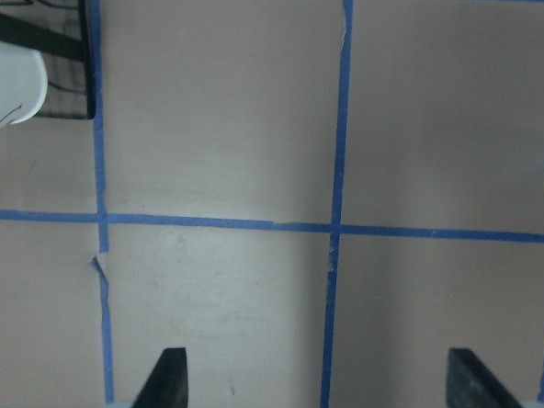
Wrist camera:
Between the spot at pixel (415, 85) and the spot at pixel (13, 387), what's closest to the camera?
spot at pixel (415, 85)
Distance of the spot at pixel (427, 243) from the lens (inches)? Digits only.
17.3
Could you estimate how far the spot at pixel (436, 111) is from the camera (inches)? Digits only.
16.4
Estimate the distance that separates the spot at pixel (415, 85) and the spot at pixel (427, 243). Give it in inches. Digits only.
6.3
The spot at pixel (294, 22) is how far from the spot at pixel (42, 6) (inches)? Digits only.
9.3
